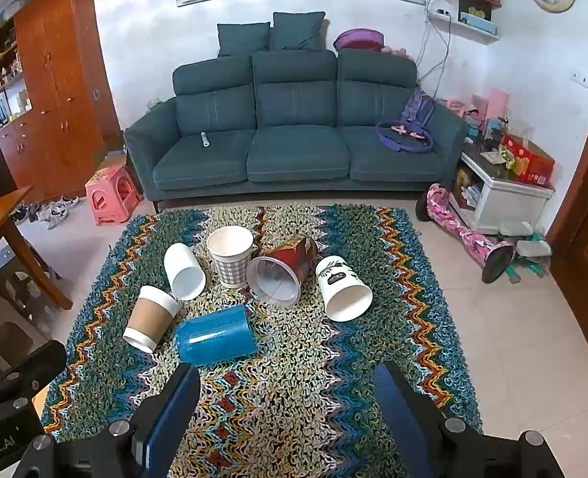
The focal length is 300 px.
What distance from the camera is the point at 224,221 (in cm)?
62.8

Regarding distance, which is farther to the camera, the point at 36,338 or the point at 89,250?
the point at 89,250

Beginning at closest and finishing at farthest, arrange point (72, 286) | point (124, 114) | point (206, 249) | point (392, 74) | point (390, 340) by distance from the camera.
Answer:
point (390, 340), point (206, 249), point (72, 286), point (392, 74), point (124, 114)

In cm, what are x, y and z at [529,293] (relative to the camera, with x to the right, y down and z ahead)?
(131.8, 23.4, 124.5)

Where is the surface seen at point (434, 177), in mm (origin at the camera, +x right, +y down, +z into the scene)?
(827, -393, 1596)

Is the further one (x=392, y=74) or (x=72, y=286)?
(x=392, y=74)

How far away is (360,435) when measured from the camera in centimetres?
28.8

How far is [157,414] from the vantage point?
2.80 inches

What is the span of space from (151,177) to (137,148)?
20.6 centimetres

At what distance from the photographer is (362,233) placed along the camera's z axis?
1.920 ft

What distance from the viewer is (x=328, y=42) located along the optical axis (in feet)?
5.966

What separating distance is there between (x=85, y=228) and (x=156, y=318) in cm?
202.2

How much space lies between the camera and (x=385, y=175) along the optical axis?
1.569 m

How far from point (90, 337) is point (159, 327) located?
0.538ft

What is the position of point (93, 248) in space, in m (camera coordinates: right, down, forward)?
(-1.325, 0.010, 1.640)

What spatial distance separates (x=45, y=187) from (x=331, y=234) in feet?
9.709

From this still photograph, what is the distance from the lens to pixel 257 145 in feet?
5.734

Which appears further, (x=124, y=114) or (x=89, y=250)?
(x=124, y=114)

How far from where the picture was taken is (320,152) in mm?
1620

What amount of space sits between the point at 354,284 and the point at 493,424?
988 mm

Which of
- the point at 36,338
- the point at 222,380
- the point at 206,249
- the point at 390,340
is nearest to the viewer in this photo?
the point at 222,380

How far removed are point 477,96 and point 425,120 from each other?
33.10 inches

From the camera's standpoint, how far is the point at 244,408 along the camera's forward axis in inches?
12.60
